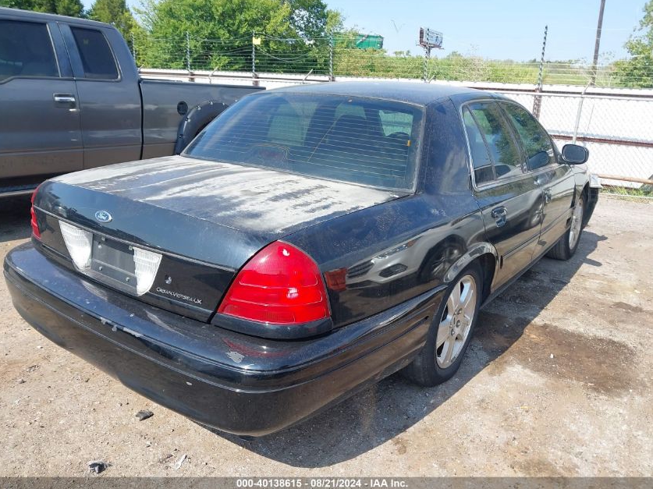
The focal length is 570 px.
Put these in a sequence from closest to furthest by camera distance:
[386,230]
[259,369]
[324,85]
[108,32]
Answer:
[259,369]
[386,230]
[324,85]
[108,32]

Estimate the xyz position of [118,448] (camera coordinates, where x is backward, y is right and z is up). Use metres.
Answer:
(-2.52, -0.93, -0.91)

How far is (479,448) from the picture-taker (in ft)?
8.77

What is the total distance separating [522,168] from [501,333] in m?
1.14

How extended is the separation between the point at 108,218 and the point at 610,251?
551 centimetres

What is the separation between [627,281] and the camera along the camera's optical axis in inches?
205

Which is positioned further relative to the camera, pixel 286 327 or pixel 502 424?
pixel 502 424

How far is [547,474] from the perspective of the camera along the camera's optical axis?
2532mm

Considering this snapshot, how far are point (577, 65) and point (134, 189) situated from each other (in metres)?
13.9

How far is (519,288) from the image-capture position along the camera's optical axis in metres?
4.83

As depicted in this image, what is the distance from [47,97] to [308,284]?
414 centimetres

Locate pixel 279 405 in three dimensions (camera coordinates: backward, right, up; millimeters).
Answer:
(-2053, -170, -583)

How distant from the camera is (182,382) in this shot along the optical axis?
2.11 meters

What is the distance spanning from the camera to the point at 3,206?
629 centimetres

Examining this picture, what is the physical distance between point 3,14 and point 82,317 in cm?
395

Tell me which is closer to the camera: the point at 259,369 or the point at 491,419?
the point at 259,369

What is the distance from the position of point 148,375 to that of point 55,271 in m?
0.82

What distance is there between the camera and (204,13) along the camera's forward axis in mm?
27695

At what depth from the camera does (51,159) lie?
17.2ft

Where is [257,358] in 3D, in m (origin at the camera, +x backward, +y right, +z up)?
(-2.02, -0.25, -0.41)

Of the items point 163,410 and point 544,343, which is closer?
point 163,410

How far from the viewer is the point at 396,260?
2450mm

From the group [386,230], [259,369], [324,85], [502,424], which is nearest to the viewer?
[259,369]
